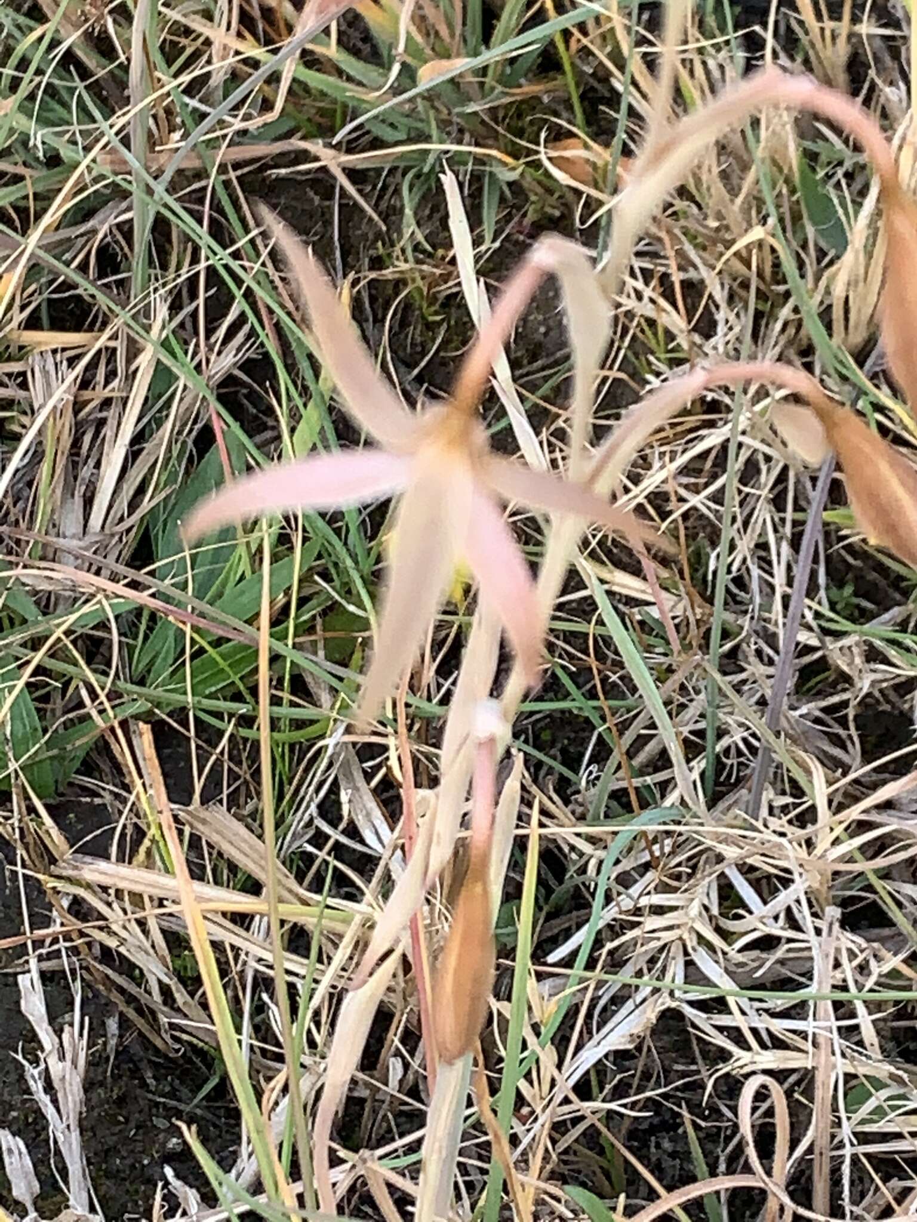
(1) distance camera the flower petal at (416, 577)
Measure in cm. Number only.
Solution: 21.1
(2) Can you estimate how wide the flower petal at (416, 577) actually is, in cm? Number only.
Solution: 0.7
